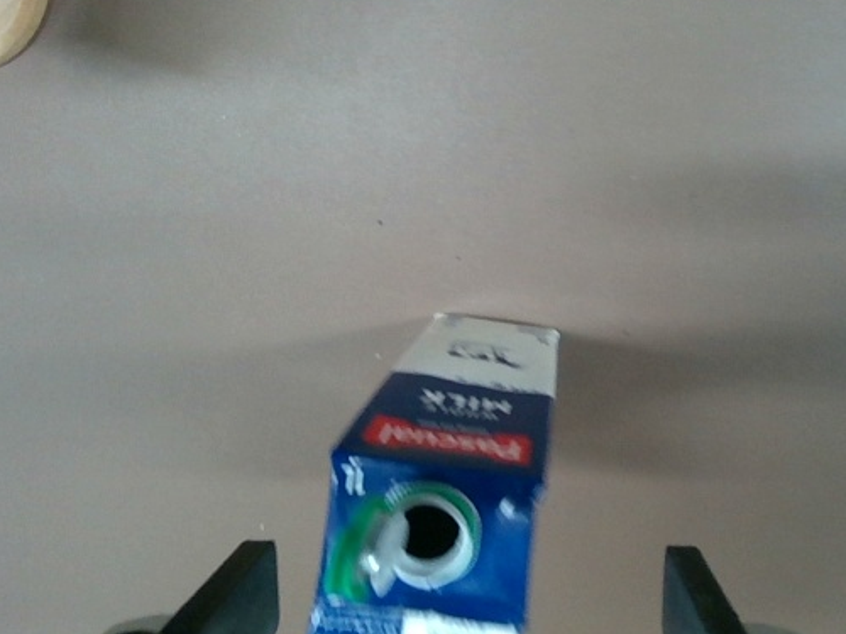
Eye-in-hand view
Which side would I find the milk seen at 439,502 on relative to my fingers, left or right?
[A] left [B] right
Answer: A
